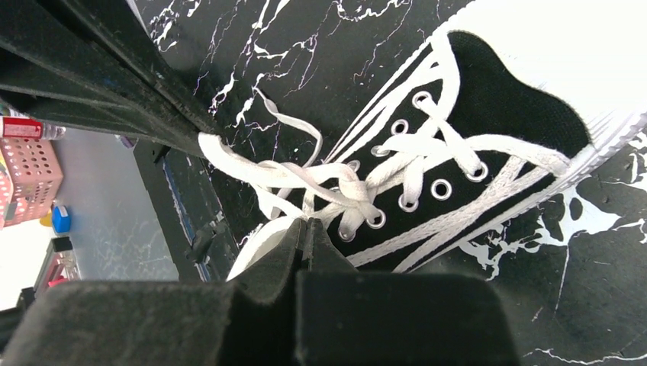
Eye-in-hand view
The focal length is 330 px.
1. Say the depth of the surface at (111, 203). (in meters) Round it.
Maybe 0.51 meters.
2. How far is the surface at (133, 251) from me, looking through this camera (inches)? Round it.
The depth is 19 inches.
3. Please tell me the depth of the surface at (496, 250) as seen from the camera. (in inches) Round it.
Its depth is about 7 inches.
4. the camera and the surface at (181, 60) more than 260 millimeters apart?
yes
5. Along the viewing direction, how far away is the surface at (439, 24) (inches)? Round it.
The surface at (439, 24) sits about 7 inches away.
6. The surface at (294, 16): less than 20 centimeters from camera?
no
